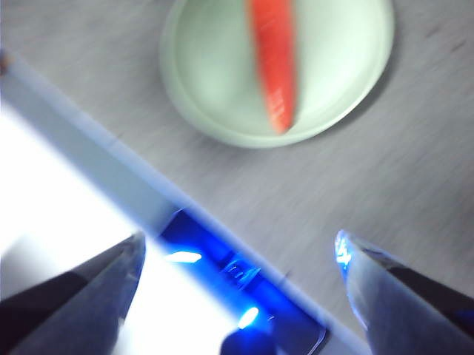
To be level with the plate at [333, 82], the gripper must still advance 19.4 cm.
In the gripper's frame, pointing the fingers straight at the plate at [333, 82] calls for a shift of 8.2 cm to the right and 4.3 cm up.
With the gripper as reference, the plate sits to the right.
